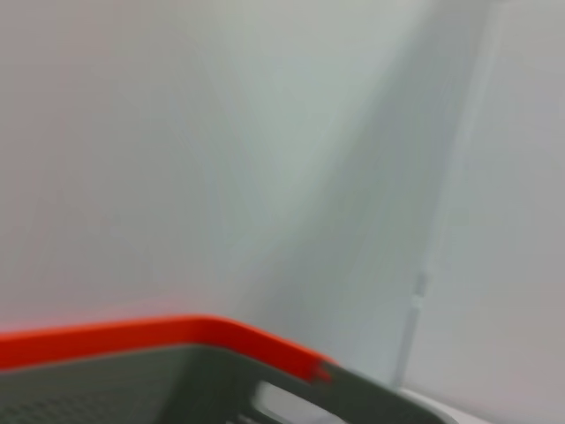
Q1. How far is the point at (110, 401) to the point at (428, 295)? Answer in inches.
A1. 24.7 inches

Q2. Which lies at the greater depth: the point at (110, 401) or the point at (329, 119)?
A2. The point at (329, 119)

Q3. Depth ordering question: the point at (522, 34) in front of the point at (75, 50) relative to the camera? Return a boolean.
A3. False

